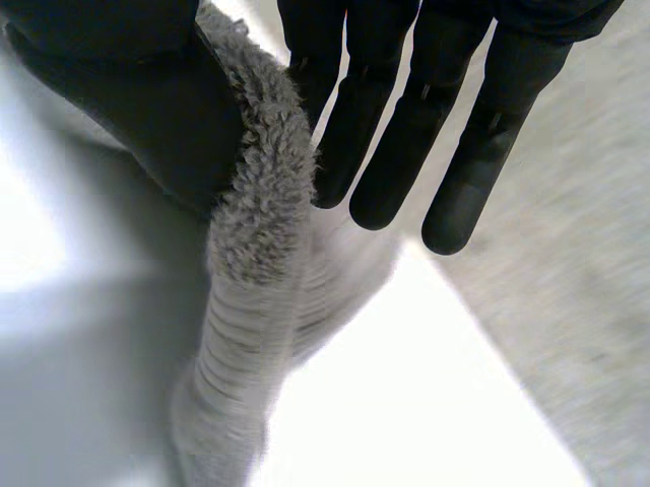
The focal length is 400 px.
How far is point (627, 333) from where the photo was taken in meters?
0.488

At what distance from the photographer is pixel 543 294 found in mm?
531

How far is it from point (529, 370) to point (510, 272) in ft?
0.446

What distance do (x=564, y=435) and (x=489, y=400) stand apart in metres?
0.122

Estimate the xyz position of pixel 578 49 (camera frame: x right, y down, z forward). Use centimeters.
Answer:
(32.8, -24.4, 50.6)

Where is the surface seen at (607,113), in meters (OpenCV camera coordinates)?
(0.356, -0.158, 0.492)

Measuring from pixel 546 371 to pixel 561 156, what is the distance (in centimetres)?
28.6

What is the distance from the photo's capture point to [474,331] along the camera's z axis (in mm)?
556

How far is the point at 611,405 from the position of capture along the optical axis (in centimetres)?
49.7

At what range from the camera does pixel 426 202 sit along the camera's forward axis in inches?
23.81

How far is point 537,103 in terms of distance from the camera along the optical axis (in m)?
0.530

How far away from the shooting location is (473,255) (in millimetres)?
574

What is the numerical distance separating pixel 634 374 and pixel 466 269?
0.761ft

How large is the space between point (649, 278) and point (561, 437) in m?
0.235

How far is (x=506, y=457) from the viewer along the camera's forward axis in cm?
47.8

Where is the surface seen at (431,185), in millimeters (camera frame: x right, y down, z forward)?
(165, -83, 601)

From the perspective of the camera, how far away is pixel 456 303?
57.0 cm

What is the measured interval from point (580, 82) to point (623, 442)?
0.456 m
